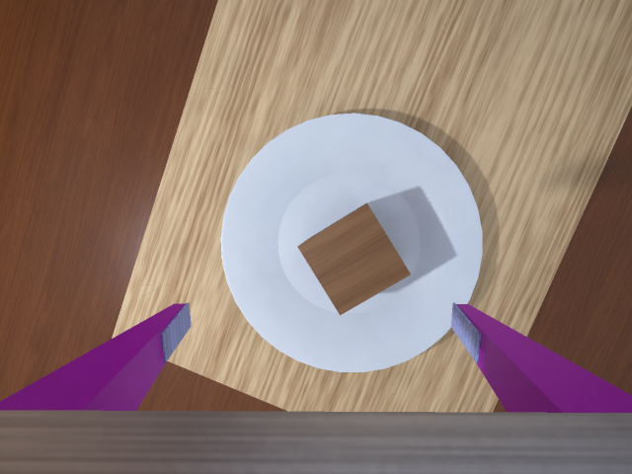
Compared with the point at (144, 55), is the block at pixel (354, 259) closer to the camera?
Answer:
Yes
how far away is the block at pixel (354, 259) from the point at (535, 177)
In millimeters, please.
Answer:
169 millimeters
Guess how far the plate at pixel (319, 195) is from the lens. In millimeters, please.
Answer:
337 millimeters
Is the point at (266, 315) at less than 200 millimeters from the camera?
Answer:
No
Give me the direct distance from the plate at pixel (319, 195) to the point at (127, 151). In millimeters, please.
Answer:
178 millimeters
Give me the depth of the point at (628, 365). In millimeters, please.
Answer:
327 millimeters
